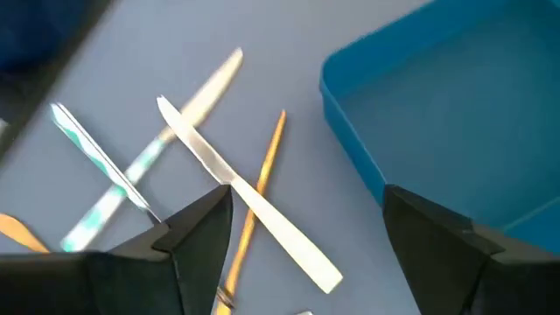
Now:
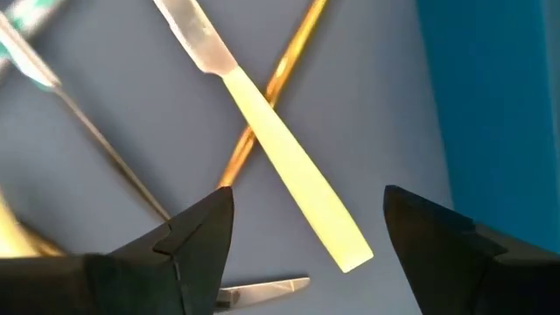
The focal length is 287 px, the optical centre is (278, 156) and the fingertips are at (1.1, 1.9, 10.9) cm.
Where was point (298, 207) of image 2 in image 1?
[289, 255]
